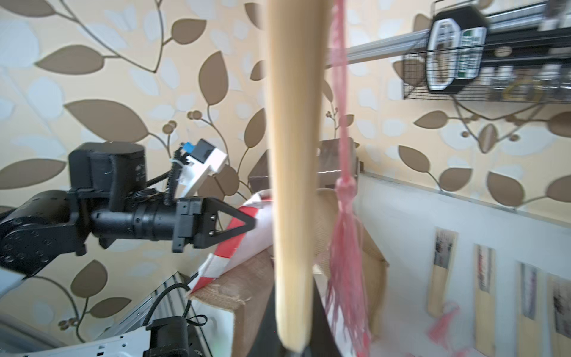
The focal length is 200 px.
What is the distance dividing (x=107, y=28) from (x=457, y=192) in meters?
1.000

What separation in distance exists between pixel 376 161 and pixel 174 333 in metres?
0.740

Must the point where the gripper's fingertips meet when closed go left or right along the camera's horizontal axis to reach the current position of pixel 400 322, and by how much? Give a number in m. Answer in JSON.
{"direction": "right", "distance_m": 0.225}

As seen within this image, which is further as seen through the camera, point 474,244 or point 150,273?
point 150,273

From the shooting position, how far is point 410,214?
588mm

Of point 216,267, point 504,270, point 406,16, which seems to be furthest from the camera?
point 406,16

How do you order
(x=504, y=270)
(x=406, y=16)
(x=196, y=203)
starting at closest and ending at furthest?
(x=196, y=203), (x=504, y=270), (x=406, y=16)

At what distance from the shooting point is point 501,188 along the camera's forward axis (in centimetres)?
51.7

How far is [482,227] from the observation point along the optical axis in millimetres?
495

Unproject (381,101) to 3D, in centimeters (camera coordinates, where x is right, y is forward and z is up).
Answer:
(29.2, 62.7, 21.6)

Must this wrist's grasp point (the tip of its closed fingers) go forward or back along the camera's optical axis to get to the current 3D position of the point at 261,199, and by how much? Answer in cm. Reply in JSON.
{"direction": "forward", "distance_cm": 25.2}

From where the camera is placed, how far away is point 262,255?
1.240ft

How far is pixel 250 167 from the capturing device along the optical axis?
787 millimetres

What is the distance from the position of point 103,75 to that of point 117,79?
0.080ft

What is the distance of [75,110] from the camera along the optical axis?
0.462m

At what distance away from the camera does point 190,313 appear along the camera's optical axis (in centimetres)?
56.2

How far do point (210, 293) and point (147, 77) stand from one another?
0.530 m

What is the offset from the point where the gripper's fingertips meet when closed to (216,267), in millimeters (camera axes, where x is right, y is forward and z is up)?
(-116, 225, -85)

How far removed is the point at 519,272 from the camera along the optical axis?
0.401m

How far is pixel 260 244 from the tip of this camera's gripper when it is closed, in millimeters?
275

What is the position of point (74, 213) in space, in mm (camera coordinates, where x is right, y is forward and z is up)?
(-257, 241, -42)

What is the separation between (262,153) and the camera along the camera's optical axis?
0.805 metres

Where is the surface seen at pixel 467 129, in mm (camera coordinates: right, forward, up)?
(456, 508, 109)

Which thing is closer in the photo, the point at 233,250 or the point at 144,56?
the point at 233,250

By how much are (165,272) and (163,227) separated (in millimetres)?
528

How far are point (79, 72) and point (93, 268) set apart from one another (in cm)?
47.1

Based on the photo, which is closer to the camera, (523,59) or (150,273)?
(523,59)
